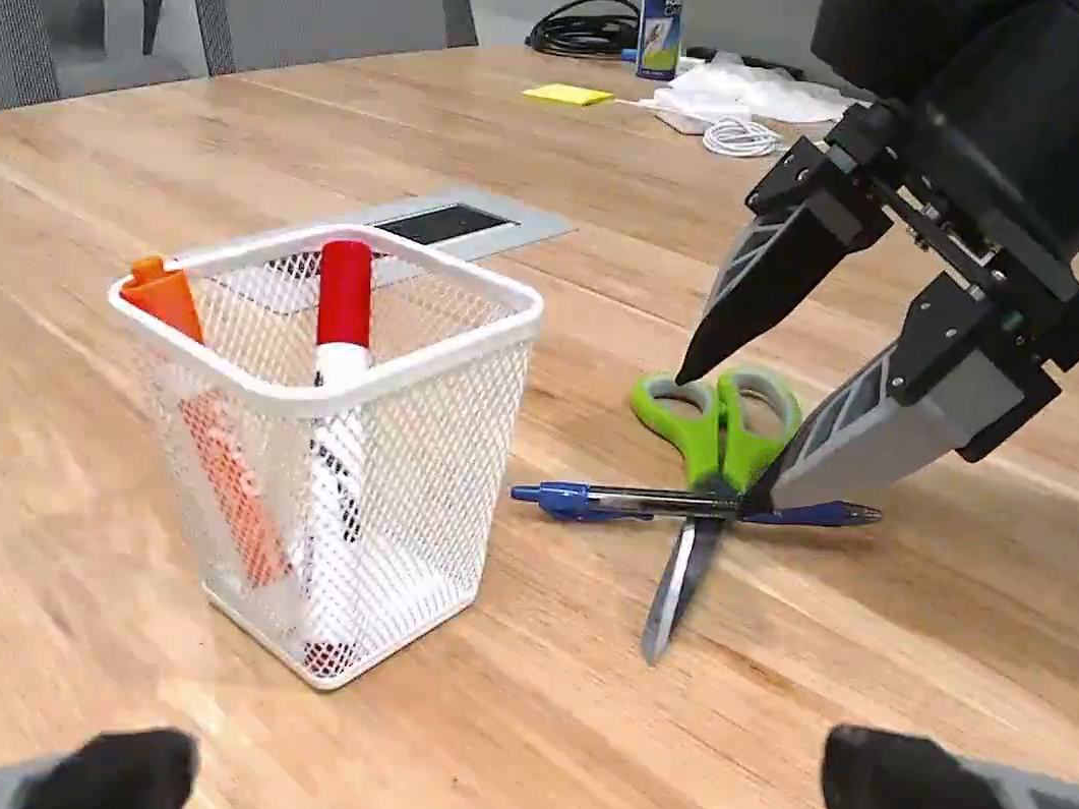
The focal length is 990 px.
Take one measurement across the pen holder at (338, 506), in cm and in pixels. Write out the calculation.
Real size ~ 13.5 cm
Edges: (302, 230), (430, 626)
Apparent size = sqrt((430 - 302)**2 + (626 - 230)**2) = 416 px
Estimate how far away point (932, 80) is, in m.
0.26
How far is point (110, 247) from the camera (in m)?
0.61
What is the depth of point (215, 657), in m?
0.31
